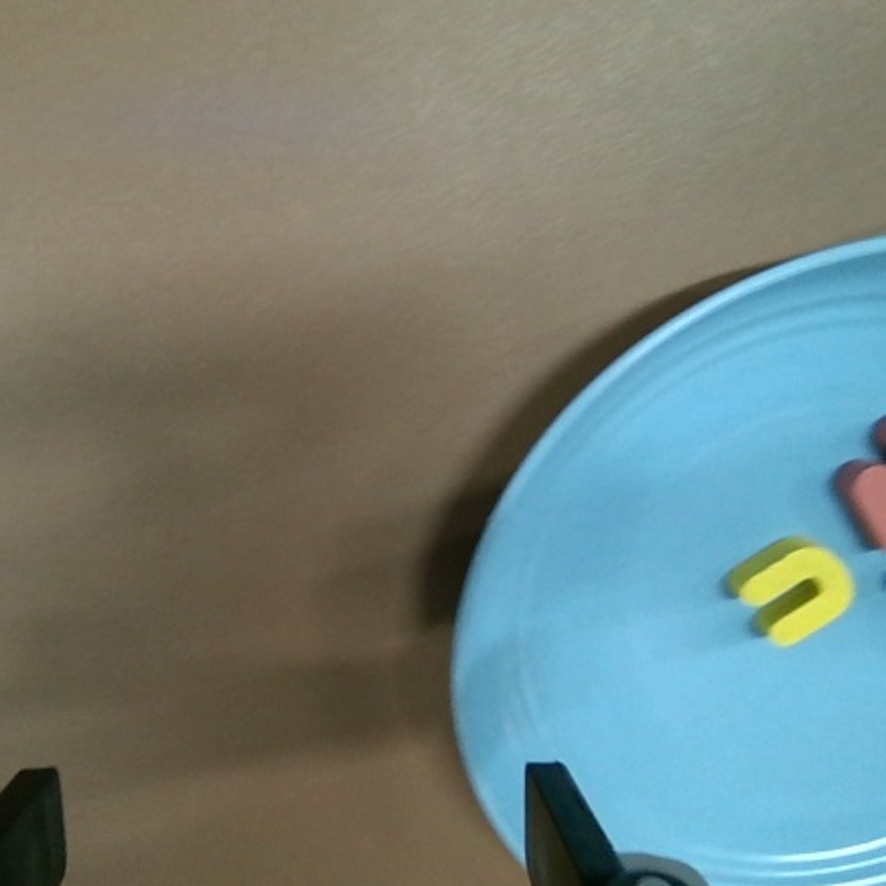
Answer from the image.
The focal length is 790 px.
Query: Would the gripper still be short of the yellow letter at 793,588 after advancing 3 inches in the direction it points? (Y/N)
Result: N
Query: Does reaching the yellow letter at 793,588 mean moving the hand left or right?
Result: right
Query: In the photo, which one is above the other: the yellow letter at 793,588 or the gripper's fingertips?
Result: the yellow letter at 793,588
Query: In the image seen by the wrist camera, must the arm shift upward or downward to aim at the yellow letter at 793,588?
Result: up
